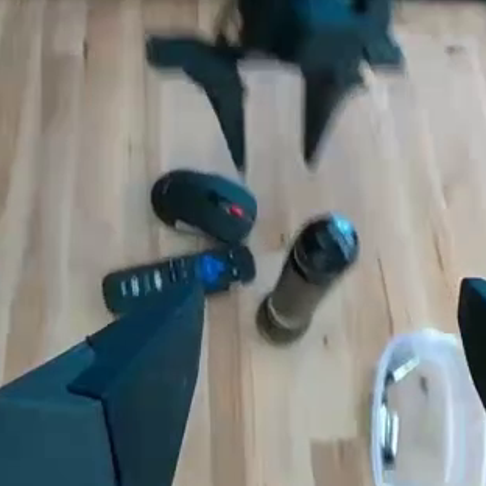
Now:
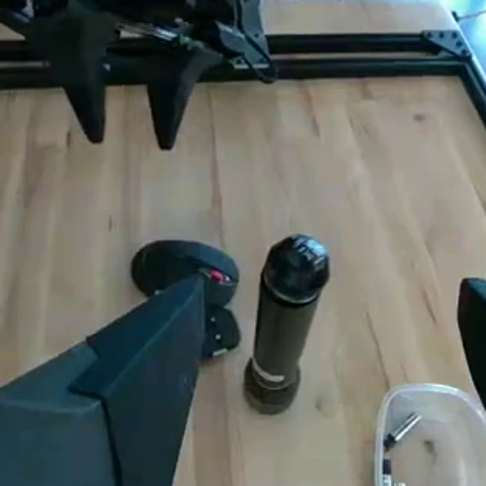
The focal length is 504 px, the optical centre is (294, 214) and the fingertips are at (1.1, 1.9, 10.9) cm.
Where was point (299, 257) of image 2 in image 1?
[329, 241]
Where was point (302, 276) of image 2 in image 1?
[330, 259]
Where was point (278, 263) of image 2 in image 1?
[308, 244]
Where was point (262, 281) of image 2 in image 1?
[291, 257]
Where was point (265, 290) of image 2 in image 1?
[293, 265]
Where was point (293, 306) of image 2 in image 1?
[316, 282]
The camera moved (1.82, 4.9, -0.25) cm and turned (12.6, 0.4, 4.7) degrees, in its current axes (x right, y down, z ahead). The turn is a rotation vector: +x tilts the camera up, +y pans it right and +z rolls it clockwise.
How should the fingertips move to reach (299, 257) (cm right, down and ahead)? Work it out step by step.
In image 1: (329, 241)
Lens distortion: small
Corrected for the turn = (329, 241) rotated by (-12.6, -0.4, -4.7) degrees = (334, 352)
Shift in y = 352 - 257 = 95 px
Pixels from centre = 352 - 214 = 138 px
Depth = (focal length * move down - pixels from centre * move ahead) / shift = (504 * 4.9 - 138 * (-0.25)) / 95 = (2469.6 - (-34.5)) / 95 = 2504.1 / 95 = 26.4 cm
Right of the camera = (x - centre x) * depth / focal length = (299 - 294) * 26.4 / 504 = 0.3 cm
Down from the camera = (y - centre y) * depth / focal length = (257 - 214) * 26.4 / 504 = 2.3 cm
From the fingertips = (right, down, depth) - fingertips = (0.3, 2.3, 26.4) - (1.1, 1.9, 10.9) = (-0.8, 0.4, 15.5) cm
Would closing now pinch that exact spot? no
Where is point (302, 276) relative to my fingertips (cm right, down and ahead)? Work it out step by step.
In image 1: (330, 259)
Lens distortion: small
Corrected for the turn = (330, 259) rotated by (-12.6, -0.4, -4.7) degrees = (336, 372)
Shift in y = 372 - 276 = 96 px
Pixels from centre = 372 - 214 = 158 px
Depth = (focal length * move down - pixels from centre * move ahead) / shift = (504 * 4.9 - 158 * (-0.25)) / 96 = (2469.6 - (-39.5)) / 96 = 2509.1 / 96 = 26.1 cm
Right of the camera = (x - centre x) * depth / focal length = (302 - 294) * 26.1 / 504 = 0.4 cm
Down from the camera = (y - centre y) * depth / focal length = (276 - 214) * 26.1 / 504 = 3.2 cm
From the fingertips = (right, down, depth) - fingertips = (0.4, 3.2, 26.1) - (1.1, 1.9, 10.9) = (-0.7, 1.3, 15.2) cm
Would closing now pinch that exact spot? no
